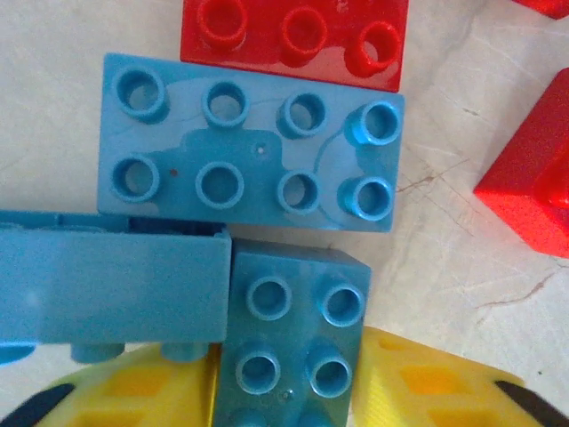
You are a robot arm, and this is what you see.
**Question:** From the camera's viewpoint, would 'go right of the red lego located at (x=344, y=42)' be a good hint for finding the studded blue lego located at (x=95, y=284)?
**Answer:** No

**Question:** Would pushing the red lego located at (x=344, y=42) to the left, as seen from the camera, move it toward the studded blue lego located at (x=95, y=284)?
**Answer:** Yes

